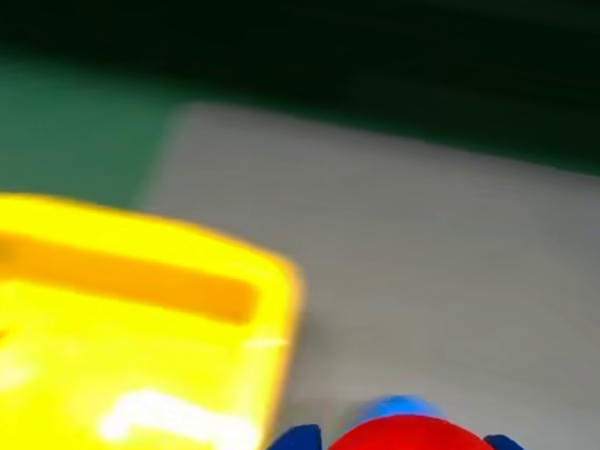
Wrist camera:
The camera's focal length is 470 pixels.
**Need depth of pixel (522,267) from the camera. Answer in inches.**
About 9.1 in

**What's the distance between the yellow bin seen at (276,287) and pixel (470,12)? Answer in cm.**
About 24.5 cm

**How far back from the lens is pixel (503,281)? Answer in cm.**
About 22.8 cm

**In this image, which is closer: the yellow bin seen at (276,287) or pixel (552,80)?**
The yellow bin seen at (276,287)

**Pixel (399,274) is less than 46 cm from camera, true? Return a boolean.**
True

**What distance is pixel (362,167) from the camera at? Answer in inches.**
About 10.0 in

